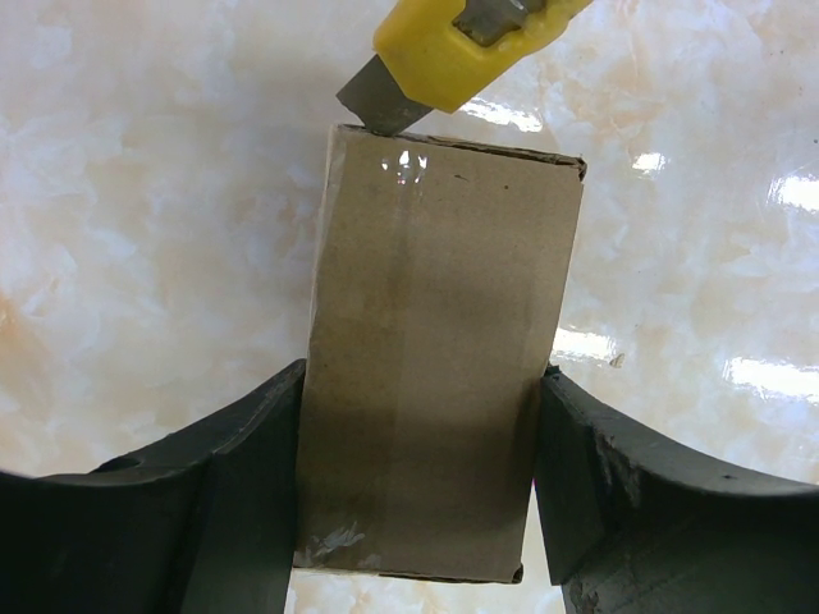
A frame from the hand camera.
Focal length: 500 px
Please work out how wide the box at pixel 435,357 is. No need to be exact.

6 cm

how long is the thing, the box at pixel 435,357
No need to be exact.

11 cm

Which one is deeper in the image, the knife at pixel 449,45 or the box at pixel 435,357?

The box

